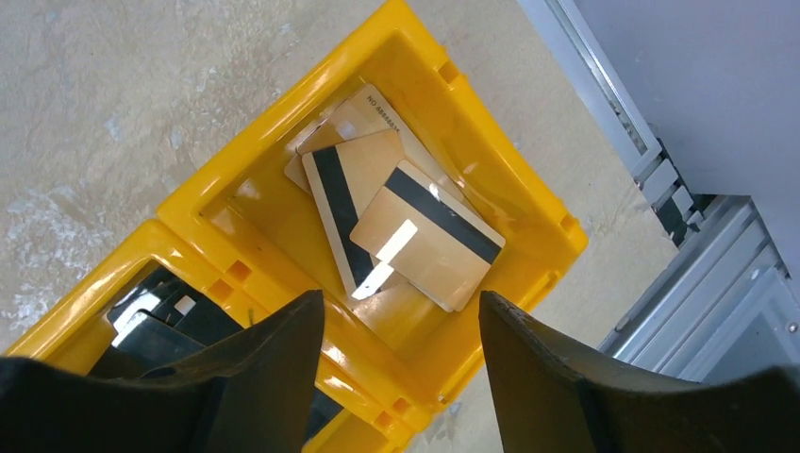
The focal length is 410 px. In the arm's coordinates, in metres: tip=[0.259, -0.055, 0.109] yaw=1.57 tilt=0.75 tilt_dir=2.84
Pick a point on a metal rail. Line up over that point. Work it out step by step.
Metal rail: pixel (661, 189)
Spot straight below the gripper: (363, 265)
Offset right in the picture ~ 0.250 m
Offset up in the picture ~ 0.043 m
Picture right, in the arm's axes = (cos(yaw), sin(yaw)) = (cos(1.57), sin(1.57)) = (0.001, 1.000)
Picture up, in the arm's axes = (-sin(yaw), cos(yaw)) = (-1.000, 0.001)
Move = offset right * picture right + offset up * picture up = 0.250 * (0.001, 1.000) + 0.043 * (-1.000, 0.001) = (-0.043, 0.250) m
Target = tip + move = (0.259, -0.055) + (-0.043, 0.250) = (0.216, 0.195) m
Length of the move = sqrt((-0.043)**2 + 0.250**2) = 0.254 m
Lined up before moving (within 0.02 m)? 0.254 >= 0.02, so no
